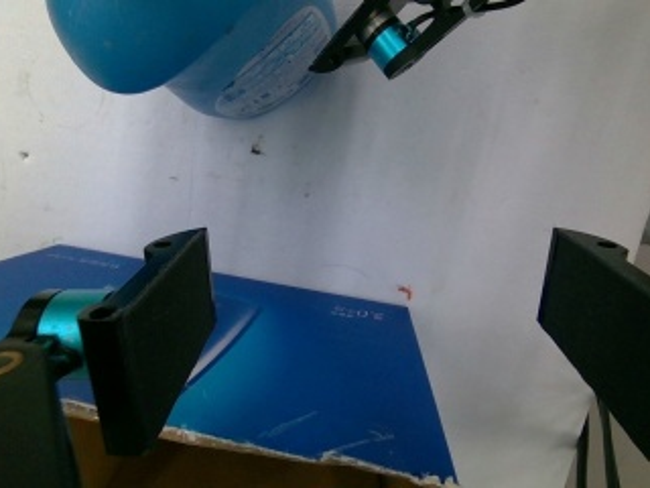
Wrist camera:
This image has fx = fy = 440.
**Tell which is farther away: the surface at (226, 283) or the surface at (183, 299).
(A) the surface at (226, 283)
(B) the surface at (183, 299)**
A

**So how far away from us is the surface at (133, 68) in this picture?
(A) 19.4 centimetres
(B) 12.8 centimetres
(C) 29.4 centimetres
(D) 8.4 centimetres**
B

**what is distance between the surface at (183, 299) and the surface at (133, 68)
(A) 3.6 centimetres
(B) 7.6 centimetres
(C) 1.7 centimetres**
B

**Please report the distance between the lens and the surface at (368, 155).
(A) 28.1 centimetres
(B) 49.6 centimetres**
A

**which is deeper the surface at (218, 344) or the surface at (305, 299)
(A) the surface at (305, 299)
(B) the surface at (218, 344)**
A

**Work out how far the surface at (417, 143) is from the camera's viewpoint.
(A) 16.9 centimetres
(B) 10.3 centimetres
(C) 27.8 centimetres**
C

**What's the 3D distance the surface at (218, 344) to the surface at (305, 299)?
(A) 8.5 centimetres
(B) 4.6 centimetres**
A

